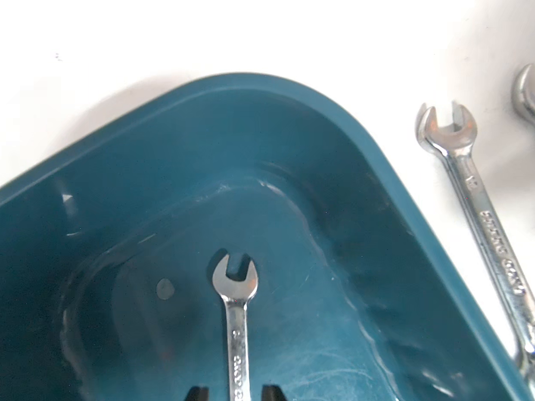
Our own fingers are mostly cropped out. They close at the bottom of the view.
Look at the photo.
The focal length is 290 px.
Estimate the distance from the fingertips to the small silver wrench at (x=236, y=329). 4.5 cm
